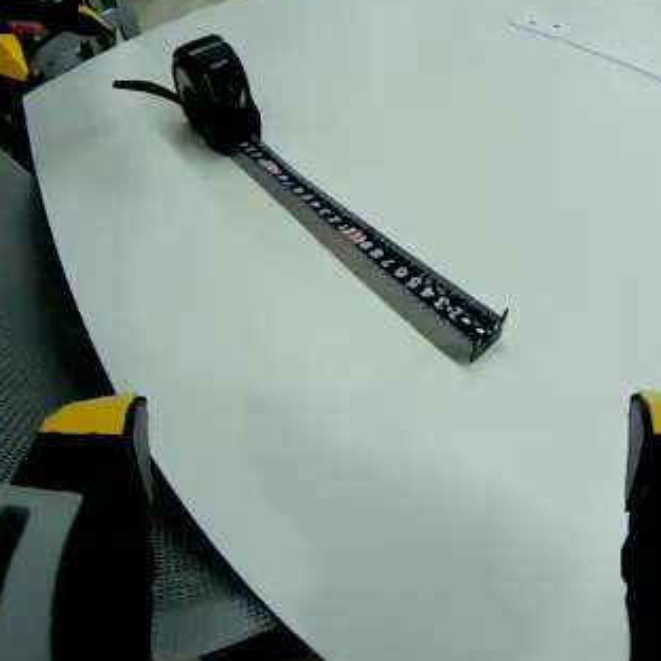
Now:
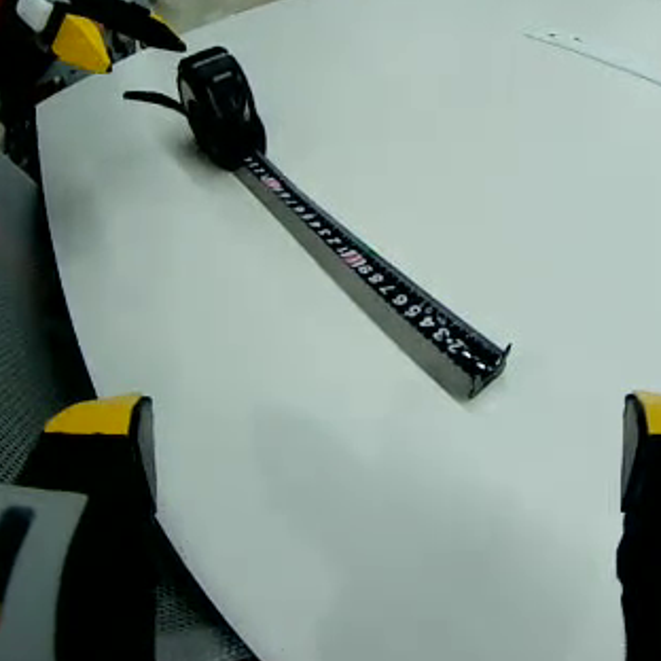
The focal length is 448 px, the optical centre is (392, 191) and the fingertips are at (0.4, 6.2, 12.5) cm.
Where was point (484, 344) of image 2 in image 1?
[482, 310]
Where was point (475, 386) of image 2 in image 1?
[476, 349]
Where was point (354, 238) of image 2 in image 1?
[353, 216]
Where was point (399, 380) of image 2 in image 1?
[400, 350]
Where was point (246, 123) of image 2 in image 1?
[242, 110]
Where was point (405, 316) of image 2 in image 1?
[407, 287]
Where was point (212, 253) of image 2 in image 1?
[214, 235]
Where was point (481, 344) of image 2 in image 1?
[480, 310]
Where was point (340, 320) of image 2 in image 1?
[342, 296]
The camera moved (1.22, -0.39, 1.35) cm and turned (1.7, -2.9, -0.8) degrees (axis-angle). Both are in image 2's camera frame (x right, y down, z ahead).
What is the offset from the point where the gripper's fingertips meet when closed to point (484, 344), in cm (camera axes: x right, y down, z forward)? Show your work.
Match in image 1: (482, 310)
Lens distortion: small
Without the rotation = (482, 310) rotated by (-1.7, 2.9, 0.8) degrees = (505, 327)
Parallax in x = 505 - 484 = 21 px
Pixels from centre = 505 - 392 = 113 px
Depth = (focal length * move right - pixels from centre * move ahead) / parallax = (448 * 1.22 - 113 * 1.35) / 21 = (546.56 - 152.55) / 21 = 394.01 / 21 = 18.8 cm
Right of the camera ≈ 4.0 cm
Down from the camera ≈ 6.8 cm
Offset = (right, down, depth) - fingertips = (4.0, 6.8, 18.8) - (0.4, 6.2, 12.5) = (3.6, 0.6, 6.3) cm
Between the fingers? no
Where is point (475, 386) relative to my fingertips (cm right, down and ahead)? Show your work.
Match in image 1: (476, 349)
Lens distortion: noticeable, but triangulation still works here
Without the rotation = (476, 349) rotated by (-1.7, 2.9, 0.8) degrees = (498, 367)
Parallax in x = 498 - 475 = 23 px
Pixels from centre = 498 - 392 = 106 px
Depth = (focal length * move right - pixels from centre * move ahead) / parallax = (448 * 1.22 - 106 * 1.35) / 23 = (546.56 - 143.1) / 23 = 403.46 / 23 = 17.5 cm
Right of the camera ≈ 3.5 cm
Down from the camera ≈ 8.3 cm
Offset = (right, down, depth) - fingertips = (3.5, 8.3, 17.5) - (0.4, 6.2, 12.5) = (3.1, 2.1, 5.0) cm
Between the fingers? no
